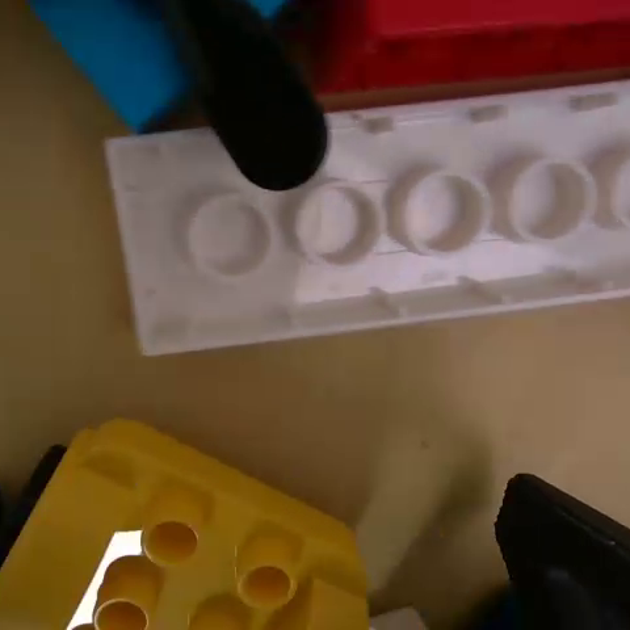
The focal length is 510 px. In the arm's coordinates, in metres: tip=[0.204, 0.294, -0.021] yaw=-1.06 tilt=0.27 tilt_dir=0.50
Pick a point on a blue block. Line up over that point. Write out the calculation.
Blue block: at (118, 40)
Going straight down, the gripper lands at: (254, 505)
Offset right in the picture ≈ -0.017 m
Offset up in the picture ≈ 0.074 m
Picture right, in the arm's axes = (cos(yaw), sin(yaw)) = (cos(-1.06), sin(-1.06)) = (0.489, -0.872)
Picture up, in the arm's axes = (-sin(yaw), cos(yaw)) = (0.872, 0.489)
Move = offset right × picture right + offset up × picture up = -0.017 × (0.489, -0.872) + 0.074 × (0.872, 0.489) = (0.056, 0.051) m
Goal = tip + move = (0.204, 0.294) + (0.056, 0.051) = (0.260, 0.345) m
Distance to move = √(0.056² + 0.051²) = 0.076 m
Lined up to begin with (within 0.02 m)? 0.076 ≥ 0.02, so no
